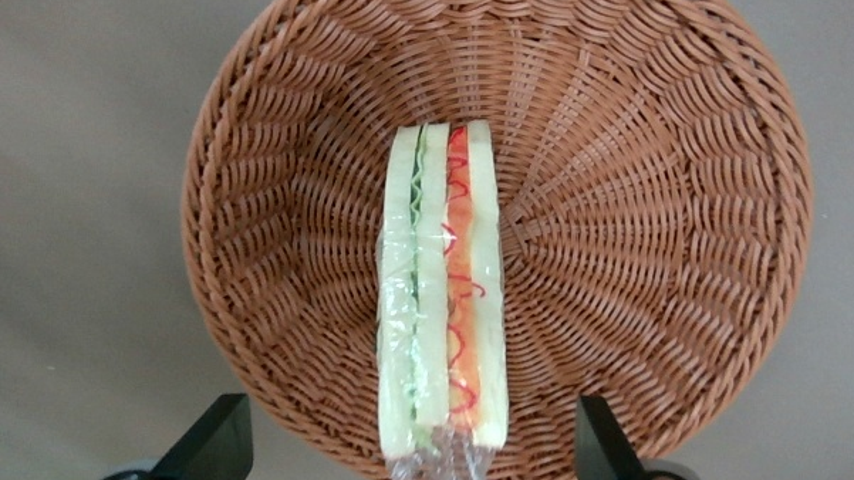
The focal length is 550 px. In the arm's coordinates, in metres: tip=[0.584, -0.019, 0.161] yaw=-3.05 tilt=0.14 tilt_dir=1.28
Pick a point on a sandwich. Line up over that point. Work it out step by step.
Sandwich: at (441, 306)
Spot straight below the gripper: (434, 319)
Error right in the picture ≈ 0.002 m
Error up in the picture ≈ 0.004 m
Picture right, in the arm's axes = (cos(yaw), sin(yaw)) = (cos(-3.05), sin(-3.05)) = (-0.996, -0.091)
Picture up, in the arm's axes = (-sin(yaw), cos(yaw)) = (0.091, -0.996)
Move = error right · picture right + error up · picture up = 0.002 · (-0.996, -0.091) + 0.004 · (0.091, -0.996) = (-0.002, -0.004) m
Goal = tip + move = (0.584, -0.019) + (-0.002, -0.004) = (0.582, -0.023) m
Distance to move = √((-0.002)² + (-0.004)²) = 0.004 m
Lined up already (within 0.02 m)? 0.004 < 0.02, so yes
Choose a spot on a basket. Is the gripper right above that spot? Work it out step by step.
Basket: at (640, 164)
Spot straight below the gripper: (434, 319)
Error right in the picture ≈ 0.101 m
Error up in the picture ≈ 0.045 m
Picture right, in the arm's axes = (cos(yaw), sin(yaw)) = (cos(-3.05), sin(-3.05)) = (-0.996, -0.091)
Picture up, in the arm's axes = (-sin(yaw), cos(yaw)) = (0.091, -0.996)
Move = error right · picture right + error up · picture up = 0.101 · (-0.996, -0.091) + 0.045 · (0.091, -0.996) = (-0.097, -0.054) m
Goal = tip + move = (0.584, -0.019) + (-0.097, -0.054) = (0.487, -0.073) m
Distance to move = √((-0.097)² + (-0.054)²) = 0.111 m
Lined up (within 0.02 m)? 0.111 ≥ 0.02, so no
